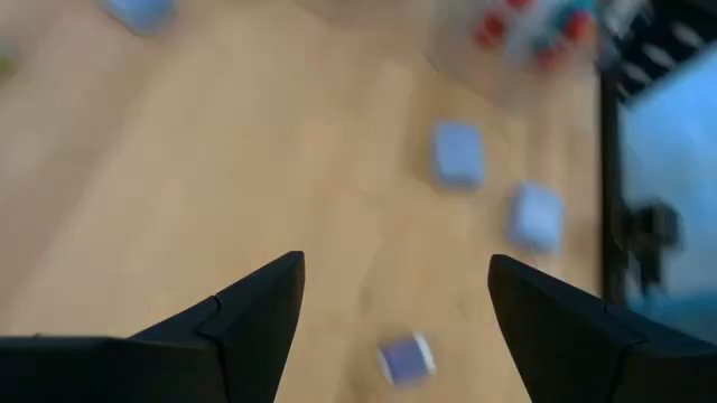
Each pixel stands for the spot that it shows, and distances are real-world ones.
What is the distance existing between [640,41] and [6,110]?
0.855 m

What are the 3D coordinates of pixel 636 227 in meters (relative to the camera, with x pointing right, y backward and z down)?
(0.270, -0.352, 0.022)

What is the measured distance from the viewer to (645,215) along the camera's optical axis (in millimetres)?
348

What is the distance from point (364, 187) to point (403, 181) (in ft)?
0.133

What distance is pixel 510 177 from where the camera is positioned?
1.267 feet

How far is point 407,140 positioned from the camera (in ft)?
1.218

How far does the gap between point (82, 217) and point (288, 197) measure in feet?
0.520

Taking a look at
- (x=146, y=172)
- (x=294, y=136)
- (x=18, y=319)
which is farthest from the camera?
(x=294, y=136)

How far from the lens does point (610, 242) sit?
1.229 ft

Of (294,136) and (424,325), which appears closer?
(424,325)

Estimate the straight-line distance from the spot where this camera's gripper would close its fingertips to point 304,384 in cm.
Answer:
20.9

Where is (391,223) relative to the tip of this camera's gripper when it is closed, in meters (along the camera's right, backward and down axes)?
(0.017, -0.226, -0.002)

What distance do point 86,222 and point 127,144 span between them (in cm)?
7.1

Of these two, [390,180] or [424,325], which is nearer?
[424,325]

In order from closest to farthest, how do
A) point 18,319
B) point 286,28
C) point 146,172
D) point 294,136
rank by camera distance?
point 18,319 → point 146,172 → point 294,136 → point 286,28

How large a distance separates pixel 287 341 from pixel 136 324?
0.230 m

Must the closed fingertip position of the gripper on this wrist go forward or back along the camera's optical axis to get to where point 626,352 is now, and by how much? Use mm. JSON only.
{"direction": "back", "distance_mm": 52}

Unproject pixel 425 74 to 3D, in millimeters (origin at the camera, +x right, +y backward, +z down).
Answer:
(71, -407, -147)

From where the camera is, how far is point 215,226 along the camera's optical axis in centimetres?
29.8

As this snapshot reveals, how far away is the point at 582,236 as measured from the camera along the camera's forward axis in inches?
15.04

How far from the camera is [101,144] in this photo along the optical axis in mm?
299

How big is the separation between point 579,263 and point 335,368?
268 mm

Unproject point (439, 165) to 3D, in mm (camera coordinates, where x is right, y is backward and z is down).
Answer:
(73, -340, -37)

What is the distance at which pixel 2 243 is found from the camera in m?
0.260

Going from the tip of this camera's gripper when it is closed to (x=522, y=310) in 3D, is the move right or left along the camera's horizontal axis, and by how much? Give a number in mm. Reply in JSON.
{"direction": "right", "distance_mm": 28}

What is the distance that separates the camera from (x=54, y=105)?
302 millimetres

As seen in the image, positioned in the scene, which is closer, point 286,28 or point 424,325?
point 424,325
